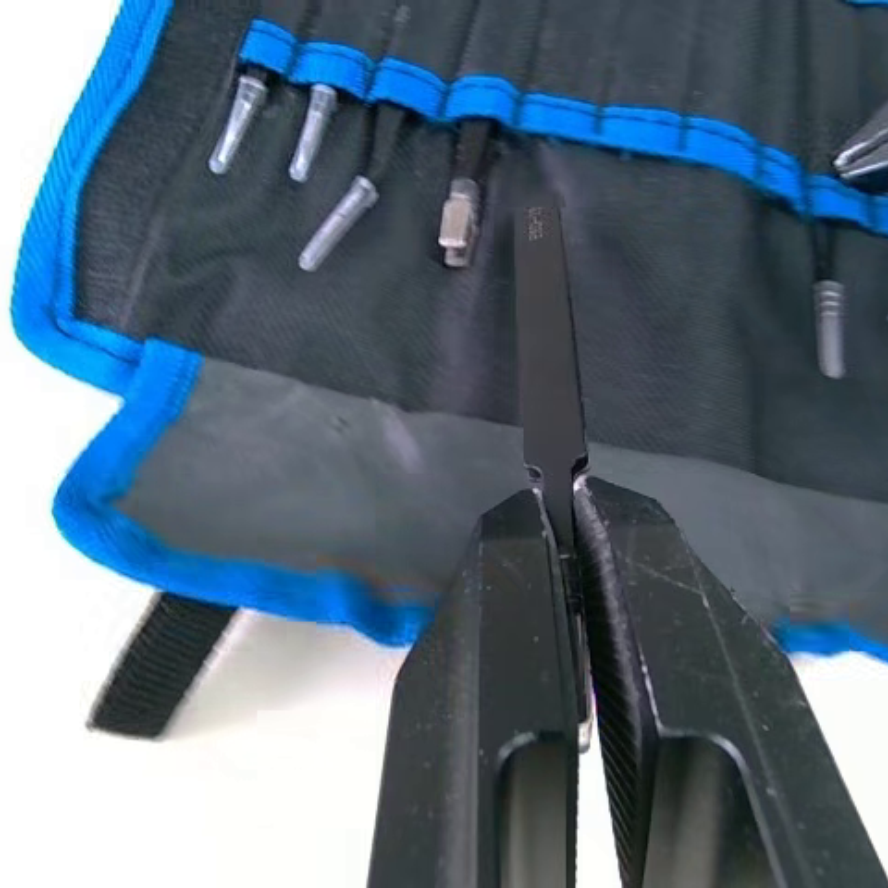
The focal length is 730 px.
Suppose the tool roll gets flicked horizontally so it leaves the picture as soon as possible. Does it go right or left?
left
Is the left half of the image free of the tool roll?
no
